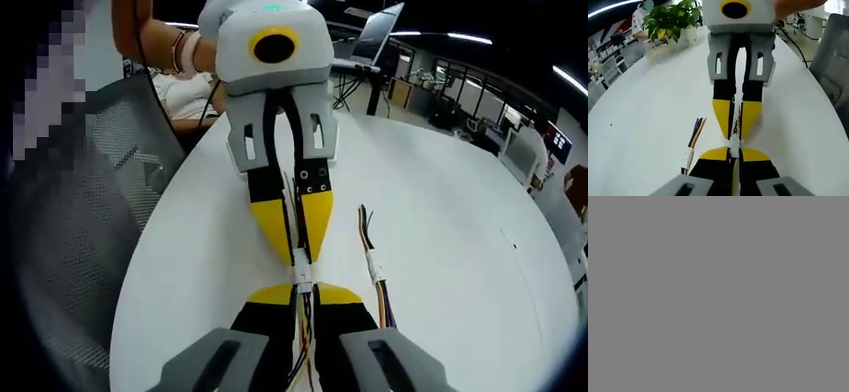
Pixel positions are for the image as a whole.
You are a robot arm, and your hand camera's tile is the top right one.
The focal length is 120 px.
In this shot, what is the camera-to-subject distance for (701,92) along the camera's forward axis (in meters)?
0.285

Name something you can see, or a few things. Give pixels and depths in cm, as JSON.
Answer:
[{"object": "white connector", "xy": [734, 145], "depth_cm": 12.5}, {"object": "table", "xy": [639, 138], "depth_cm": 21.7}]

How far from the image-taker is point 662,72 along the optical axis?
0.461 metres

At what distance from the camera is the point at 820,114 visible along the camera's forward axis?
15.1 cm

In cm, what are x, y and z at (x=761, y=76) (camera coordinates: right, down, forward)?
(4.6, -2.3, 12.3)

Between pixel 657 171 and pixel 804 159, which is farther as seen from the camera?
pixel 657 171

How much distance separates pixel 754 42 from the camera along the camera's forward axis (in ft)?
0.411

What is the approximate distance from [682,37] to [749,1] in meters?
0.609

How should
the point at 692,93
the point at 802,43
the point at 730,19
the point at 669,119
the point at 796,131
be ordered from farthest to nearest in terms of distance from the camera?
the point at 802,43 → the point at 692,93 → the point at 669,119 → the point at 796,131 → the point at 730,19

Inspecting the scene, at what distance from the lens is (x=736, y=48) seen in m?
0.148

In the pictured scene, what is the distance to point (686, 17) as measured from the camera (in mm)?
532

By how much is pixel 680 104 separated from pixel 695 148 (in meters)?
0.123

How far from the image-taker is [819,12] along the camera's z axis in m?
1.772

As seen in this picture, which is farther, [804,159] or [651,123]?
[651,123]

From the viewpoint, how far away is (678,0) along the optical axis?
3.257 meters

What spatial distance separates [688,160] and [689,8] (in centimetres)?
67.8

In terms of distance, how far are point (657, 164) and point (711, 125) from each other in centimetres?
12.2

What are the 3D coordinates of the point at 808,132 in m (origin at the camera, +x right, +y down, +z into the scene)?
(0.130, 0.056, 0.139)
